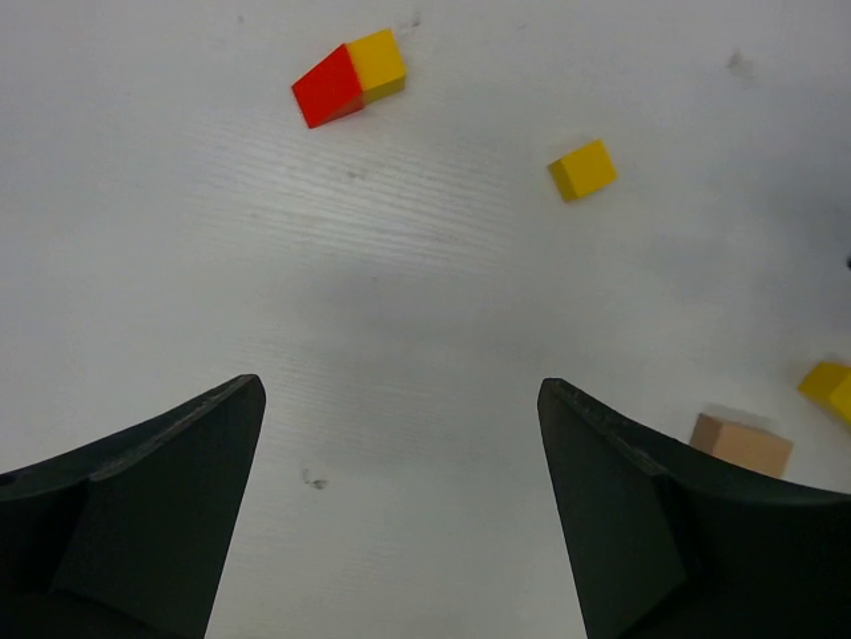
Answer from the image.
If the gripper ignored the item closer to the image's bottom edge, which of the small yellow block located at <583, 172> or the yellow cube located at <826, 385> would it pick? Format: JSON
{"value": "the small yellow block"}
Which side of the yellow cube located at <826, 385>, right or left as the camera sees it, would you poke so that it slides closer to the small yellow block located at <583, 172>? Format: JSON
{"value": "right"}
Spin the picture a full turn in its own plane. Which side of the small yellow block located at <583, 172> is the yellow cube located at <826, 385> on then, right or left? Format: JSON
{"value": "right"}
